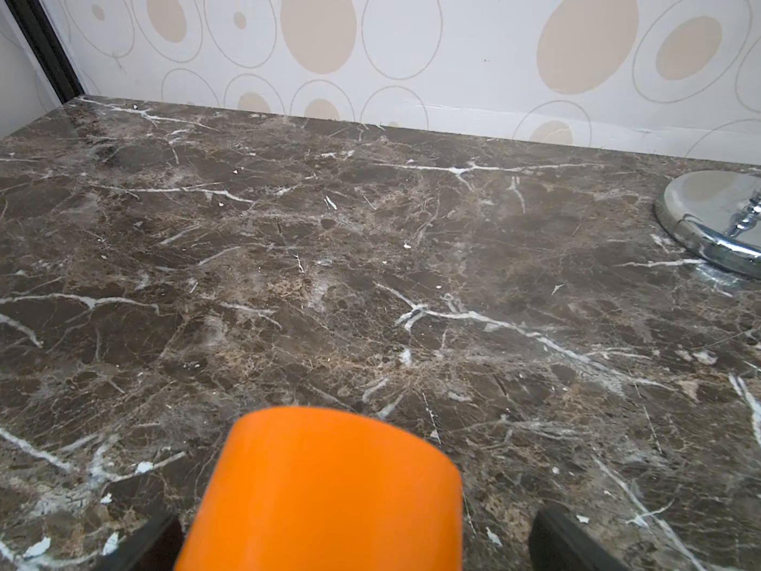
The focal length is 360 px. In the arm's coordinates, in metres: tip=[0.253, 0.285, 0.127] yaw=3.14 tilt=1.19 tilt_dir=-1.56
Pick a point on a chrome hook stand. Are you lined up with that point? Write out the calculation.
Chrome hook stand: pixel (749, 231)
Spot straight below the gripper: (360, 529)
Offset right in the image ~ 0.348 m
Offset up in the image ~ 0.253 m
Image right, in the arm's axes = (cos(yaw), sin(yaw)) = (cos(3.14), sin(3.14)) = (-1.000, 0.002)
Image up, in the arm's axes = (-sin(yaw), cos(yaw)) = (-0.002, -1.000)
Move = offset right * image right + offset up * image up = 0.348 * (-1.000, 0.002) + 0.253 * (-0.002, -1.000) = (-0.349, -0.252) m
New position = tip + move = (0.253, 0.285) + (-0.349, -0.252) = (-0.096, 0.033) m
Length of the move = sqrt((-0.349)**2 + (-0.252)**2) = 0.430 m
Lined up (within 0.02 m)? 0.430 >= 0.02, so no
